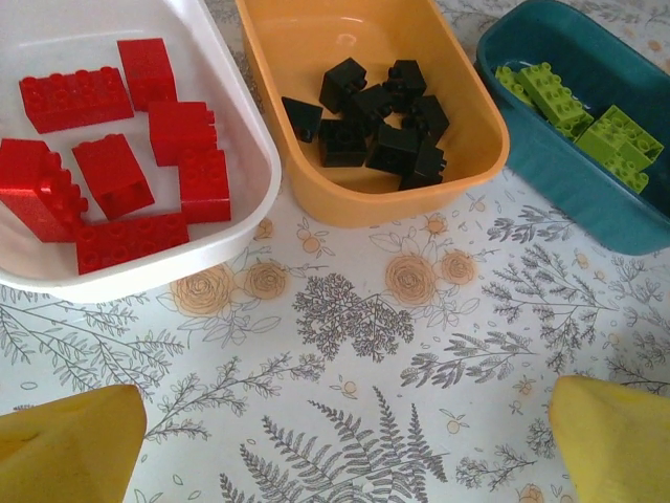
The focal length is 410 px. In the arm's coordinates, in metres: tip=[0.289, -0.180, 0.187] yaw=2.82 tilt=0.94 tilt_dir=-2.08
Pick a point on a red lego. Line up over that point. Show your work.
Red lego: at (38, 191)
Spot straight below the gripper: (276, 435)
Gap right in the picture ≈ -0.135 m
Gap up in the picture ≈ 0.111 m
Picture right, in the arm's axes = (cos(yaw), sin(yaw)) = (cos(2.82), sin(2.82)) = (-0.949, 0.316)
Picture up, in the arm's axes = (-sin(yaw), cos(yaw)) = (-0.316, -0.949)
Move = gap right × picture right + gap up × picture up = -0.135 × (-0.949, 0.316) + 0.111 × (-0.316, -0.949) = (0.093, -0.148) m
Goal = tip + move = (0.289, -0.180) + (0.093, -0.148) = (0.382, -0.328) m
Distance to move = √(0.093² + (-0.148)²) = 0.175 m
Lined up before moving (within 0.02 m)? 0.175 ≥ 0.02, so no
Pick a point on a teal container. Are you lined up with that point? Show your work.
Teal container: at (605, 73)
Spot straight below the gripper: (276, 435)
Gap right in the picture ≈ 0.295 m
Gap up in the picture ≈ 0.319 m
Picture right, in the arm's axes = (cos(yaw), sin(yaw)) = (cos(2.82), sin(2.82)) = (-0.949, 0.316)
Picture up, in the arm's axes = (-sin(yaw), cos(yaw)) = (-0.316, -0.949)
Move = gap right × picture right + gap up × picture up = 0.295 × (-0.949, 0.316) + 0.319 × (-0.316, -0.949) = (-0.381, -0.210) m
Goal = tip + move = (0.289, -0.180) + (-0.381, -0.210) = (-0.092, -0.390) m
Distance to move = √((-0.381)² + (-0.210)²) = 0.435 m
Lined up (within 0.02 m)? 0.435 ≥ 0.02, so no
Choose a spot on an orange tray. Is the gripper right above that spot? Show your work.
Orange tray: at (296, 39)
Spot straight below the gripper: (276, 435)
Gap right in the picture ≈ -0.002 m
Gap up in the picture ≈ 0.330 m
Picture right, in the arm's axes = (cos(yaw), sin(yaw)) = (cos(2.82), sin(2.82)) = (-0.949, 0.316)
Picture up, in the arm's axes = (-sin(yaw), cos(yaw)) = (-0.316, -0.949)
Move = gap right × picture right + gap up × picture up = -0.002 × (-0.949, 0.316) + 0.330 × (-0.316, -0.949) = (-0.102, -0.314) m
Goal = tip + move = (0.289, -0.180) + (-0.102, -0.314) = (0.187, -0.494) m
Distance to move = √((-0.102)² + (-0.314)²) = 0.330 m
Lined up (within 0.02 m)? 0.330 ≥ 0.02, so no
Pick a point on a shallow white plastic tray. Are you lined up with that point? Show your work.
Shallow white plastic tray: at (47, 36)
Spot straight below the gripper: (276, 435)
Gap right in the picture ≈ -0.190 m
Gap up in the picture ≈ 0.274 m
Picture right, in the arm's axes = (cos(yaw), sin(yaw)) = (cos(2.82), sin(2.82)) = (-0.949, 0.316)
Picture up, in the arm's axes = (-sin(yaw), cos(yaw)) = (-0.316, -0.949)
Move = gap right × picture right + gap up × picture up = -0.190 × (-0.949, 0.316) + 0.274 × (-0.316, -0.949) = (0.094, -0.320) m
Goal = tip + move = (0.289, -0.180) + (0.094, -0.320) = (0.383, -0.500) m
Distance to move = √(0.094² + (-0.320)²) = 0.334 m
Lined up (within 0.02 m)? 0.334 ≥ 0.02, so no
